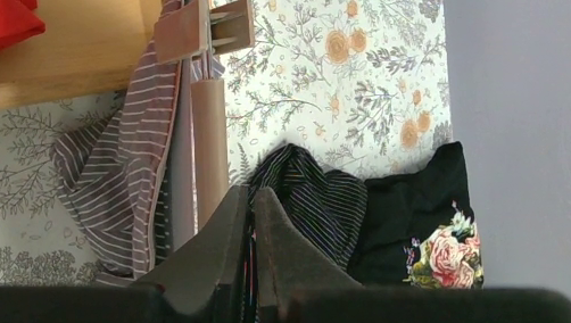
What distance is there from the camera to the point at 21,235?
0.35 metres

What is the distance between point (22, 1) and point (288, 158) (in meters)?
0.29

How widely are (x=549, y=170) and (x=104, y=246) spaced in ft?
2.10

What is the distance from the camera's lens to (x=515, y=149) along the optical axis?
2.498 feet

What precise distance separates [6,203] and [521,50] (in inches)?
27.41

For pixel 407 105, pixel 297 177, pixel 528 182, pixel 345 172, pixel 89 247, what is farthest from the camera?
pixel 528 182

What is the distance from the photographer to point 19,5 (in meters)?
0.30

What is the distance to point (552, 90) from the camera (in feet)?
2.33

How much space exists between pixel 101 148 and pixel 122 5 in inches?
4.77

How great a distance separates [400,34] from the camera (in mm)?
661

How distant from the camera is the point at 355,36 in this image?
1.957ft

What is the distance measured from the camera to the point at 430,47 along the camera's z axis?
71.3 centimetres

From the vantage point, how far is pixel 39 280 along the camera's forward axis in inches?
14.33

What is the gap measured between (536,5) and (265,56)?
442 millimetres

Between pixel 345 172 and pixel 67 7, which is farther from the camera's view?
pixel 345 172

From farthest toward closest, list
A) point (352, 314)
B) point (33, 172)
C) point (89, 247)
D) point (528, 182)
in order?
point (528, 182)
point (89, 247)
point (33, 172)
point (352, 314)

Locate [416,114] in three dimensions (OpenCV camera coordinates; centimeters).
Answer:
(18.5, -6.8, 69.9)

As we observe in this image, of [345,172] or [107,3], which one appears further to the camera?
[345,172]

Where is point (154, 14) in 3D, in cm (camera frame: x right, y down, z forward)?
(-11.2, -12.6, 40.5)

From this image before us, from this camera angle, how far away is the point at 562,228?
74.1cm

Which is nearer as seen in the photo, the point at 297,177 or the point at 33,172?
the point at 33,172

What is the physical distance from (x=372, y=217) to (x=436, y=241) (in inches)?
5.59

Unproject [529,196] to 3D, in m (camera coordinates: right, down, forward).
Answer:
(0.368, 0.051, 0.762)
